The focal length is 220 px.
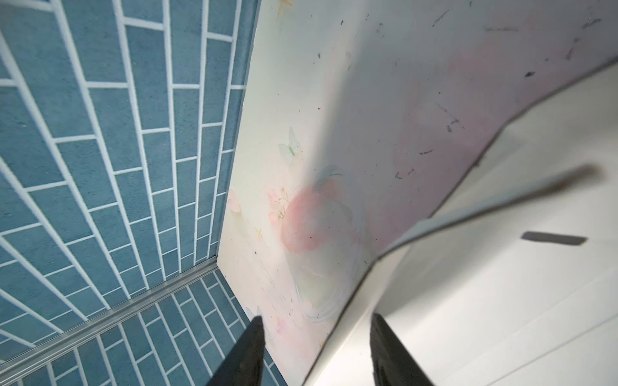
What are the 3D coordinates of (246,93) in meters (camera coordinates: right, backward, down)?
(-0.102, -0.326, -0.152)

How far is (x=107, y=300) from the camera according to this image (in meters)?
0.516

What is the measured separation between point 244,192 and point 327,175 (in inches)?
8.59

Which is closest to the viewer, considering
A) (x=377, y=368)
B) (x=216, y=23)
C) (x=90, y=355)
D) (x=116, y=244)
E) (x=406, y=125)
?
(x=377, y=368)

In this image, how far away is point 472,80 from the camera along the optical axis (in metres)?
0.148

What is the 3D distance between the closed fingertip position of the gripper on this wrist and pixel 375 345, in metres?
0.027

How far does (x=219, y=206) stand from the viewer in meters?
0.553

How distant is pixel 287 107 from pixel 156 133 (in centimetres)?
20.2

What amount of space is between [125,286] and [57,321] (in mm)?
114

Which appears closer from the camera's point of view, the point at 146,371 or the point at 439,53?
the point at 439,53

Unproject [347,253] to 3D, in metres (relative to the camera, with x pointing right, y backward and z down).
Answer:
(0.042, -0.278, 0.062)

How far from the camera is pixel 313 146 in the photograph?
0.266 metres

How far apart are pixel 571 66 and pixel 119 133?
0.429 metres

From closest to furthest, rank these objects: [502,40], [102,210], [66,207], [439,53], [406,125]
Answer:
[502,40], [439,53], [406,125], [66,207], [102,210]

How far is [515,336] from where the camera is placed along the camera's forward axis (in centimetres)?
15.7

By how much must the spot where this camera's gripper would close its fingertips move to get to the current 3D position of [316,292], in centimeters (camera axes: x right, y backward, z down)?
(0.4, -25.9, 8.6)

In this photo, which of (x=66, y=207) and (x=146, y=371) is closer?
(x=66, y=207)

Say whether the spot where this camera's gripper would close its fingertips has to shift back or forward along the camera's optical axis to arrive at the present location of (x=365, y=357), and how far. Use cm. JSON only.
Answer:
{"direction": "forward", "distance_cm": 1.7}

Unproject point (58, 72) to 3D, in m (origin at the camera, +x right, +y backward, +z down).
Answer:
(-0.250, -0.213, -0.119)

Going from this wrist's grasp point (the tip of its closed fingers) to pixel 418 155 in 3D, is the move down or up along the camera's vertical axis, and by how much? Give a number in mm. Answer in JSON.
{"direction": "up", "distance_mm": 87}

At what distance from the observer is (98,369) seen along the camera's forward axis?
1.639 feet

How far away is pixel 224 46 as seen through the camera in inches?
11.65

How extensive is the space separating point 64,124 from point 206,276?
22.17 inches

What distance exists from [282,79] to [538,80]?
23.3 cm

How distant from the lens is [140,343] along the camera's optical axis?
553mm

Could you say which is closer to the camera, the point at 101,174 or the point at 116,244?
the point at 101,174

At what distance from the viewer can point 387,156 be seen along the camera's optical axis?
205 millimetres
